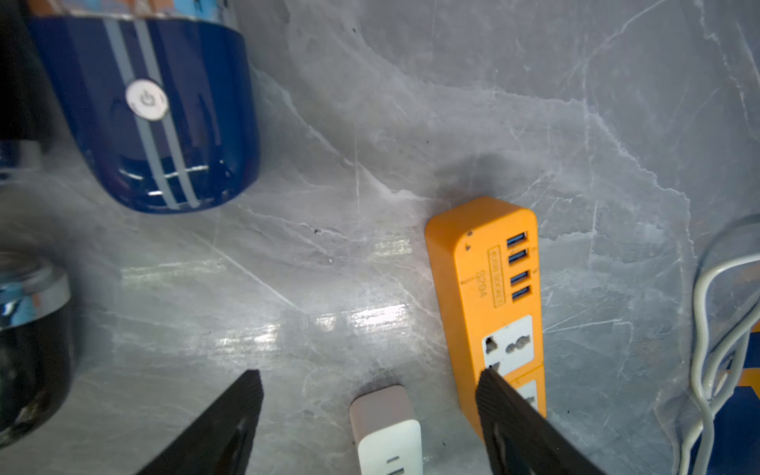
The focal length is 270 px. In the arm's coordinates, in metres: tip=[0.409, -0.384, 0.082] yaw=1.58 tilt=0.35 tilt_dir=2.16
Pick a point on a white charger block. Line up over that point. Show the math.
White charger block: at (384, 422)
Spot straight below the gripper: (339, 297)
Error right in the picture ≈ 0.019 m
Error up in the picture ≈ -0.071 m
Picture right, in the arm's axes = (cos(yaw), sin(yaw)) = (cos(1.58), sin(1.58)) = (-0.009, 1.000)
Picture up, in the arm's axes = (-sin(yaw), cos(yaw)) = (-1.000, -0.009)
Move = error right * picture right + error up * picture up = 0.019 * (-0.009, 1.000) + (-0.071) * (-1.000, -0.009) = (0.071, 0.020) m
New position = tip + move = (0.409, -0.384) + (0.071, 0.020) = (0.480, -0.364) m
Distance to move = sqrt(0.071^2 + 0.020^2) = 0.074 m
Lined up already (within 0.02 m)? 0.074 >= 0.02, so no
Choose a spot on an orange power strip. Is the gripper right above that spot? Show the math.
Orange power strip: at (481, 238)
Spot straight below the gripper: (339, 297)
Error right in the picture ≈ 0.065 m
Error up in the picture ≈ 0.036 m
Picture right, in the arm's axes = (cos(yaw), sin(yaw)) = (cos(1.58), sin(1.58)) = (-0.009, 1.000)
Picture up, in the arm's axes = (-sin(yaw), cos(yaw)) = (-1.000, -0.009)
Move = error right * picture right + error up * picture up = 0.065 * (-0.009, 1.000) + 0.036 * (-1.000, -0.009) = (-0.037, 0.065) m
New position = tip + move = (0.409, -0.384) + (-0.037, 0.065) = (0.372, -0.319) m
Distance to move = sqrt((-0.037)^2 + 0.065^2) = 0.075 m
Lined up (within 0.02 m)? 0.075 >= 0.02, so no
